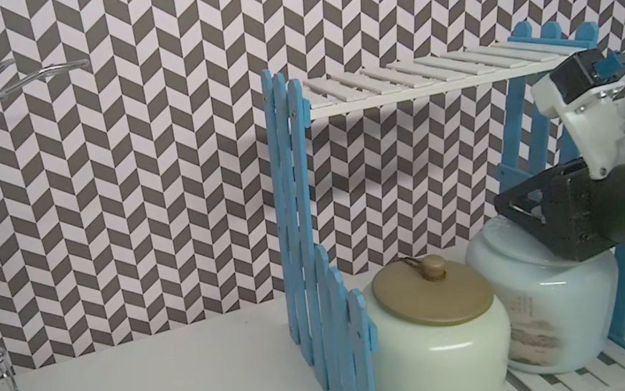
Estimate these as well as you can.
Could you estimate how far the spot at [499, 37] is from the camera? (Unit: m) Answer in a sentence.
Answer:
Looking through the camera, the spot at [499, 37] is about 0.712 m away.
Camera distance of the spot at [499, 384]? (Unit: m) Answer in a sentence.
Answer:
The spot at [499, 384] lies at roughly 0.435 m from the camera.
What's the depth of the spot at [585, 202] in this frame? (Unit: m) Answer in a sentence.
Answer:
The scene depth at the spot at [585, 202] is 0.444 m.
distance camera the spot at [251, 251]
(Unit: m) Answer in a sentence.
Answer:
In camera coordinates, the spot at [251, 251] has a depth of 0.642 m.
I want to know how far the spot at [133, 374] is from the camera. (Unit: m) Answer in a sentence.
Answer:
In this image, the depth of the spot at [133, 374] is roughly 0.518 m.
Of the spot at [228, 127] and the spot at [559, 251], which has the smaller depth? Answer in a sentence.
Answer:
Depth-wise, of the spot at [228, 127] and the spot at [559, 251], the nearer is the spot at [559, 251].
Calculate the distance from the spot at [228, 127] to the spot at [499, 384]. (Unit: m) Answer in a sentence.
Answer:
Measured point to point, the spot at [228, 127] and the spot at [499, 384] are 0.364 m apart.
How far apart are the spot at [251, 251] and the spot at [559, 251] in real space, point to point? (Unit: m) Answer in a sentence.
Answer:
Going straight from the spot at [251, 251] to the spot at [559, 251] covers 0.338 m.
